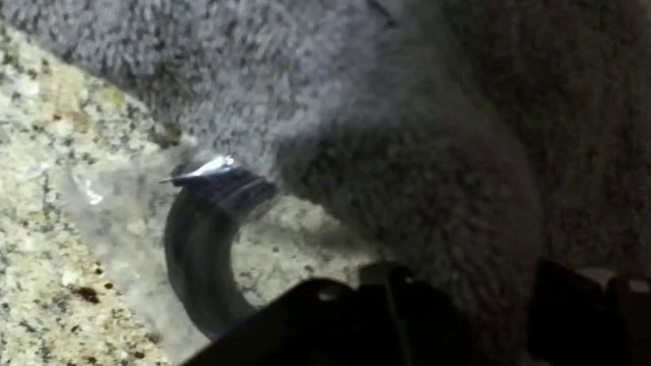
Is the surface at (79, 353) or the surface at (191, 252) the nearer one? Answer: the surface at (191, 252)
From the camera, how far is the surface at (55, 221) in cm? Round it. Answer: 29 cm
How far from the camera would you say the surface at (114, 191) is in cm? Round it. Answer: 28 cm
Where along the depth axis is the surface at (183, 180), counting from the camera in cm? Round it. Answer: 26 cm
How far is the surface at (183, 180) away from the surface at (79, 353) in cm? Round it. Answer: 13 cm
How far is the surface at (236, 213) to the surface at (191, 252) in cm? Round it. Answer: 3 cm
